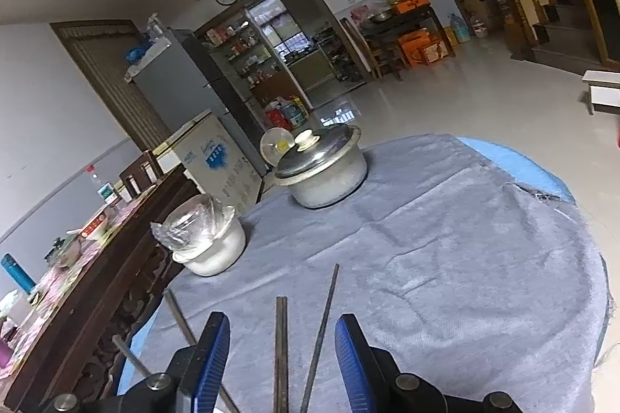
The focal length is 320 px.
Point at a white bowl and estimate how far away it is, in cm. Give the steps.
Pixel: (228, 246)
Edge pixels: (188, 268), (244, 232)
Size in the image = √((244 − 188)² + (268 − 232)²) = 67 px
True size ≈ 15.0 cm
Depth = focal length × true size / size in the image = 320 × 15.0 / 67 = 71.6 cm
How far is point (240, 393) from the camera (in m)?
0.400
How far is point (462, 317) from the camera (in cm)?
29.9
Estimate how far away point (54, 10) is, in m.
1.820
